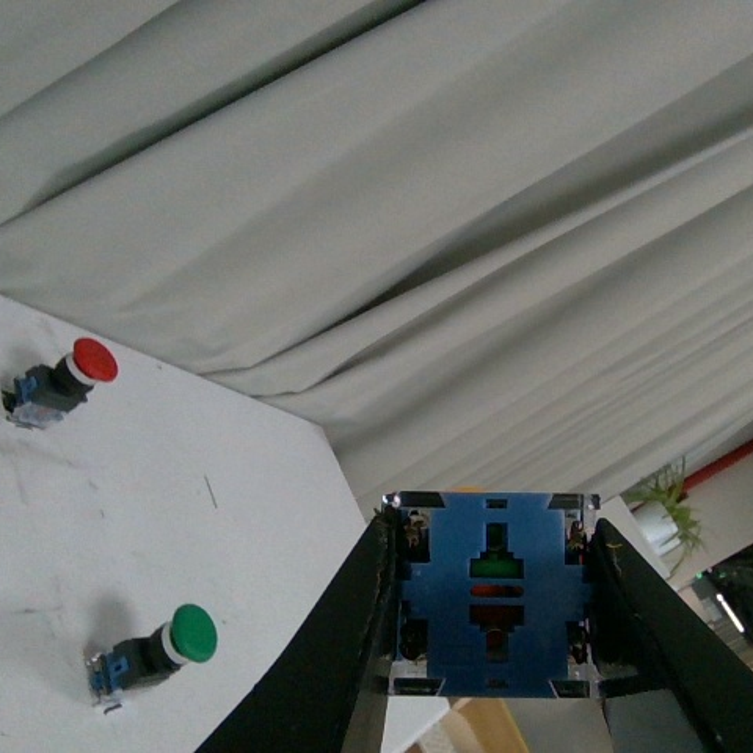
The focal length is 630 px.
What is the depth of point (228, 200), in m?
0.50
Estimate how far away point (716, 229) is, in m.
0.87
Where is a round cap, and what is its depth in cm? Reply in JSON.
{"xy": [195, 634], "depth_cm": 40.7}
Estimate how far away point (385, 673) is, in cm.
8.5
